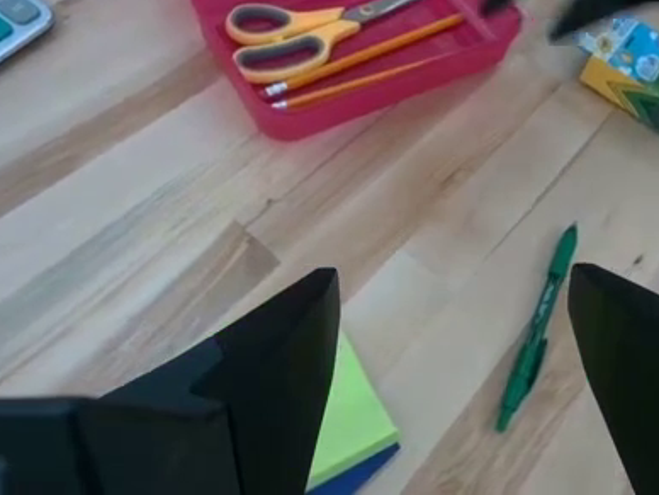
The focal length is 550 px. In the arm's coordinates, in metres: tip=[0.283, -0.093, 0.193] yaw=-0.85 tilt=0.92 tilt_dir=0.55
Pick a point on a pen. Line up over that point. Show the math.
Pen: at (534, 349)
Going straight down, the gripper lands at: (341, 435)
Gap right in the picture ≈ 0.112 m
Gap up in the picture ≈ 0.052 m
Picture right, in the arm's axes = (cos(yaw), sin(yaw)) = (cos(-0.85), sin(-0.85)) = (0.660, -0.751)
Picture up, in the arm's axes = (-sin(yaw), cos(yaw)) = (0.751, 0.660)
Move = gap right · picture right + gap up · picture up = 0.112 · (0.660, -0.751) + 0.052 · (0.751, 0.660) = (0.113, -0.050) m
Goal = tip + move = (0.283, -0.093) + (0.113, -0.050) = (0.396, -0.143) m
Distance to move = √(0.113² + (-0.050)²) = 0.124 m
Lined up already (within 0.02 m)? 0.124 ≥ 0.02, so no
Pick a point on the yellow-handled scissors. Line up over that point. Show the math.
Yellow-handled scissors: at (299, 34)
Going straight down, the gripper lands at: (341, 435)
Gap right in the picture ≈ -0.046 m
Gap up in the picture ≈ 0.277 m
Picture right, in the arm's axes = (cos(yaw), sin(yaw)) = (cos(-0.85), sin(-0.85)) = (0.660, -0.751)
Picture up, in the arm's axes = (-sin(yaw), cos(yaw)) = (0.751, 0.660)
Move = gap right · picture right + gap up · picture up = -0.046 · (0.660, -0.751) + 0.277 · (0.751, 0.660) = (0.178, 0.217) m
Goal = tip + move = (0.283, -0.093) + (0.178, 0.217) = (0.461, 0.124) m
Distance to move = √(0.178² + 0.217²) = 0.281 m
Lined up already (within 0.02 m)? 0.281 ≥ 0.02, so no
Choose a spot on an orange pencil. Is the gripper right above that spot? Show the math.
Orange pencil: at (454, 19)
Going straight down, the gripper lands at: (341, 435)
Gap right in the picture ≈ 0.076 m
Gap up in the picture ≈ 0.319 m
Picture right, in the arm's axes = (cos(yaw), sin(yaw)) = (cos(-0.85), sin(-0.85)) = (0.660, -0.751)
Picture up, in the arm's axes = (-sin(yaw), cos(yaw)) = (0.751, 0.660)
Move = gap right · picture right + gap up · picture up = 0.076 · (0.660, -0.751) + 0.319 · (0.751, 0.660) = (0.290, 0.153) m
Goal = tip + move = (0.283, -0.093) + (0.290, 0.153) = (0.573, 0.060) m
Distance to move = √(0.290² + 0.153²) = 0.328 m
Lined up (within 0.02 m)? 0.328 ≥ 0.02, so no
